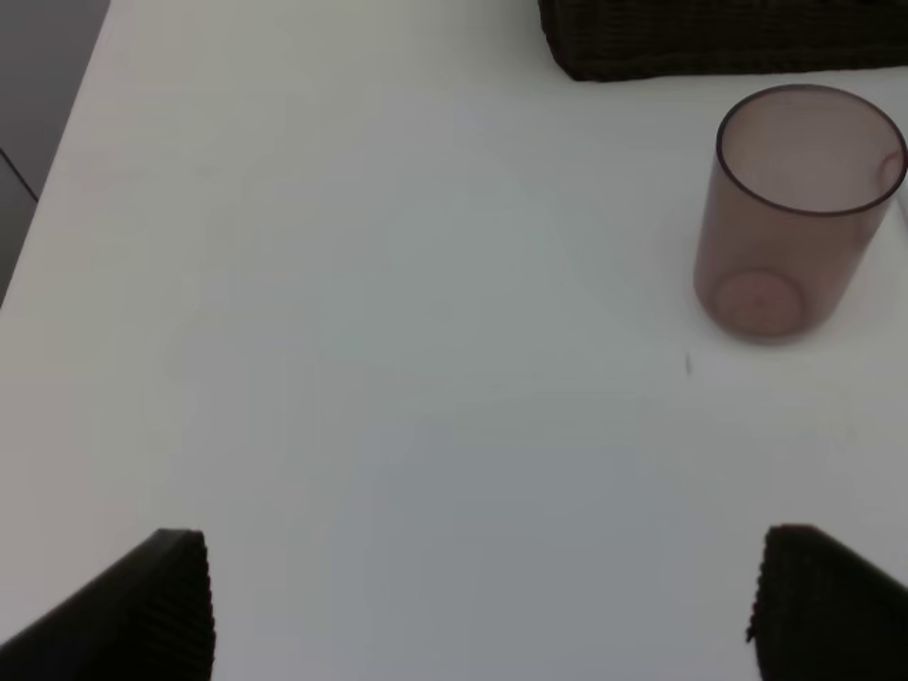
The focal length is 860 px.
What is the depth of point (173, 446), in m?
0.39
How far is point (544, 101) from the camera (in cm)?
48.7
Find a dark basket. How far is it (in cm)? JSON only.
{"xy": [708, 36], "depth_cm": 46.7}
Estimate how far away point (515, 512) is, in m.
0.36
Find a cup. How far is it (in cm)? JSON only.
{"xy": [795, 213], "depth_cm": 31.6}
